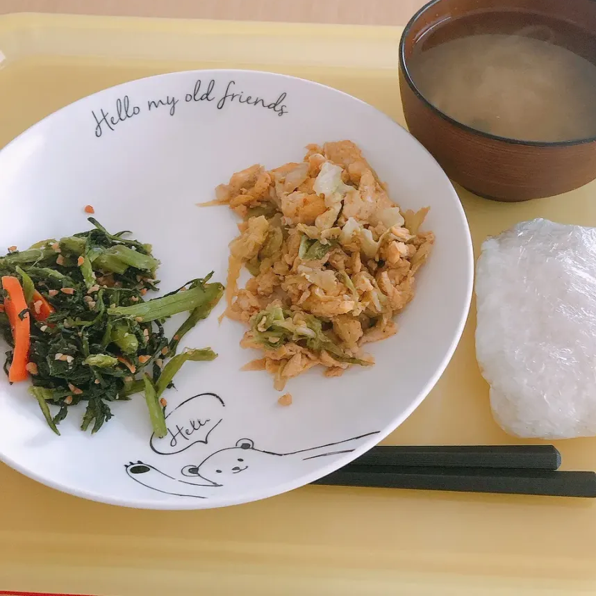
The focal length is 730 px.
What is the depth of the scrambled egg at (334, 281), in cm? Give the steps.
Edges: (331, 141), (330, 376)
True size ≈ 10.3 cm
Size in pixels = sqrt((331 - 330)^2 + (376 - 141)^2) = 235 px
Depth = focal length * true size / size in pixels = 730 * 10.3 / 235 = 32.0 cm
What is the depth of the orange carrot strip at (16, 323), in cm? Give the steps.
Edges: (14, 277), (21, 381)
True size ≈ 4.2 cm
Size in pixels = sqrt((21 - 14)^2 + (381 - 277)^2) = 104 px
Depth = focal length * true size / size in pixels = 730 * 4.2 / 104 = 29.5 cm
